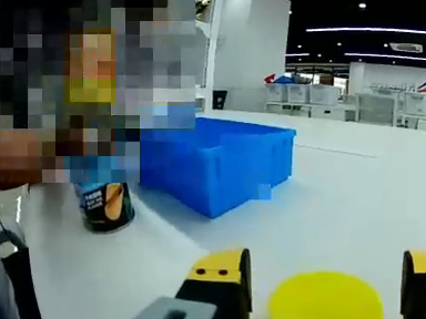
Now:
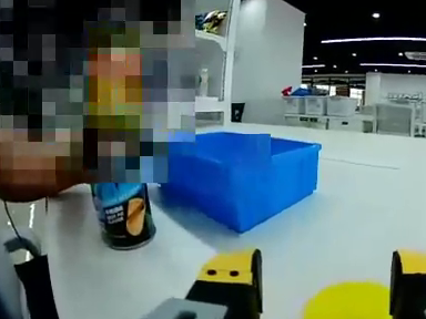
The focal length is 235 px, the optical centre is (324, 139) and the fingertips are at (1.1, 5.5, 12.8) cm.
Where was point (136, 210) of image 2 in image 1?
[114, 195]
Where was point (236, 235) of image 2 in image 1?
[208, 221]
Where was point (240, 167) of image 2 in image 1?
[214, 153]
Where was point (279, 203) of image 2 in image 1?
[252, 189]
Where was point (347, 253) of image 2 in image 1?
[322, 241]
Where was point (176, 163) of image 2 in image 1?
[149, 148]
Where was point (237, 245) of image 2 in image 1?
[211, 232]
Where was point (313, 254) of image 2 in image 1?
[285, 241]
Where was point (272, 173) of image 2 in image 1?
[246, 159]
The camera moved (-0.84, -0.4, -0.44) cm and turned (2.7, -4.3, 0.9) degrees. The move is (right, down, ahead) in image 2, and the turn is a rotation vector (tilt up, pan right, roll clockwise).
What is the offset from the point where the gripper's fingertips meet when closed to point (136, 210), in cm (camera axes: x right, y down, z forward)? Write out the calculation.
Same point in image 1: (114, 195)
Lens distortion: too large to triangulate
Estimated depth: about 16.2 cm
Right of the camera: about -17.9 cm
Down from the camera: about 6.8 cm
Offset = (right, down, depth) - fingertips = (-17.9, 6.8, 16.2) - (1.1, 5.5, 12.8) = (-19.0, 1.3, 3.4) cm
Between the fingers? no
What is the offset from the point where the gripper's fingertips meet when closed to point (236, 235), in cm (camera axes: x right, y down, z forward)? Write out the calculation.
Same point in image 1: (208, 221)
Lens distortion: too large to triangulate
Estimated depth: about 21.2 cm
Right of the camera: about -8.9 cm
Down from the camera: about 9.7 cm
Offset = (right, down, depth) - fingertips = (-8.9, 9.7, 21.2) - (1.1, 5.5, 12.8) = (-10.0, 4.2, 8.4) cm
Between the fingers? no
